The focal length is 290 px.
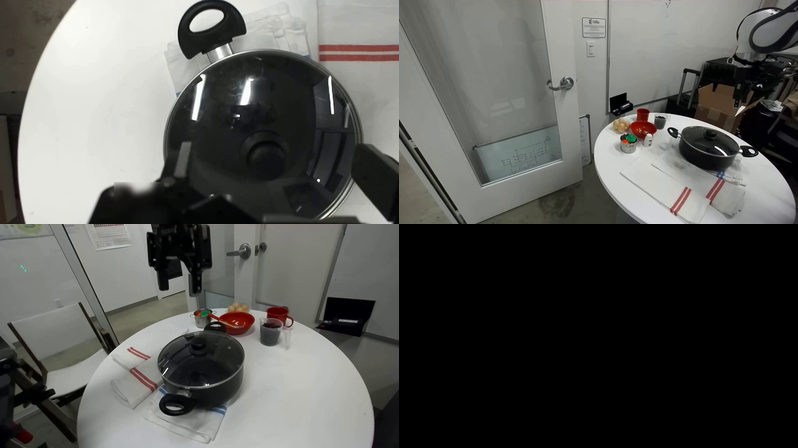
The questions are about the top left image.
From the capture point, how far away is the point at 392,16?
42.0 cm

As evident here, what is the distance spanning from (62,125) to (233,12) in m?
0.352

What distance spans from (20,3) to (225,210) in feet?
4.669

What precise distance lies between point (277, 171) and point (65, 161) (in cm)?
38.8

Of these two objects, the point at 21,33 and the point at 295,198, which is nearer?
the point at 295,198

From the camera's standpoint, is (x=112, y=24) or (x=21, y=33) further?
(x=21, y=33)

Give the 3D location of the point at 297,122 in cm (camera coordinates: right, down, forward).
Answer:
(12.0, 1.4, 34.7)

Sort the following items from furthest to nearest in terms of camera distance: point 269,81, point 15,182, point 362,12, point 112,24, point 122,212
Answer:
1. point 15,182
2. point 112,24
3. point 362,12
4. point 269,81
5. point 122,212

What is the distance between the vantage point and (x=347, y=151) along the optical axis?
340mm

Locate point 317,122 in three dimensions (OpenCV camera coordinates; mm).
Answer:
(146, 13, 347)

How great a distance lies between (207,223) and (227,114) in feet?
0.901

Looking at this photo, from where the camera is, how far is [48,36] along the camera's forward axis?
1226 mm

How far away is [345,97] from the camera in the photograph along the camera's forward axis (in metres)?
0.332

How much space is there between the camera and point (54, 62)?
495mm

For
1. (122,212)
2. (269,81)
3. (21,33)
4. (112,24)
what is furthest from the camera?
(21,33)

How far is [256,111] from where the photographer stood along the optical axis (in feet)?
1.151

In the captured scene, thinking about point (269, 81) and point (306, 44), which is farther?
point (306, 44)

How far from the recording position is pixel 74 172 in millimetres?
520

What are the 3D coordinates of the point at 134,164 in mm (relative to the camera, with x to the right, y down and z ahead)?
(-113, 91, 506)

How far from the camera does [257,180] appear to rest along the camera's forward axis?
0.296 meters

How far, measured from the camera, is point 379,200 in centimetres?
12.8

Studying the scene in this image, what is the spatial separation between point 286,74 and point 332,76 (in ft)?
0.179

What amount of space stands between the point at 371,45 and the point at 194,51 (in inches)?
10.98
